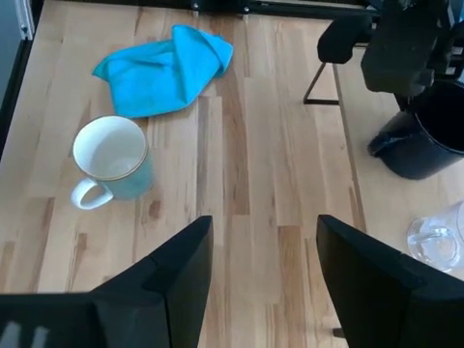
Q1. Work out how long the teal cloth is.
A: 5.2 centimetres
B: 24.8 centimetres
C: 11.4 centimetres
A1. B

